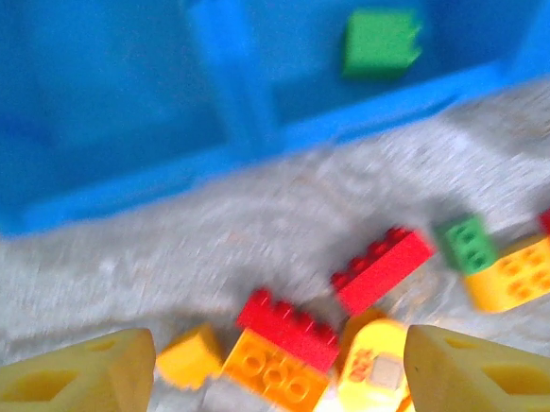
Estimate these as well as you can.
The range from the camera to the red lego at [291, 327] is 9 in.
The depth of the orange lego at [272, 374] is 9 in.
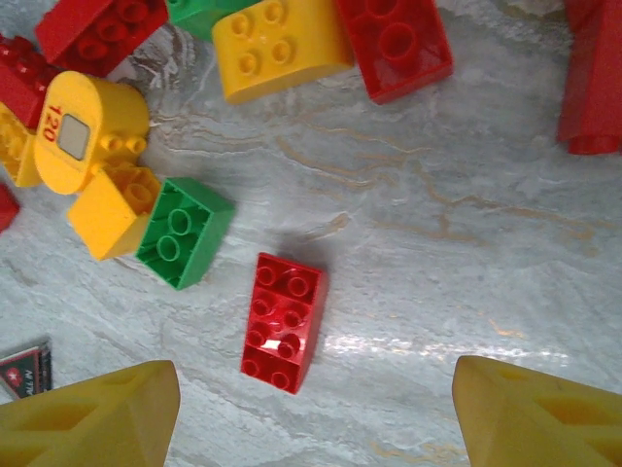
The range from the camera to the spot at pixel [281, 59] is 6 in.
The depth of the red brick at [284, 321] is 7 in.
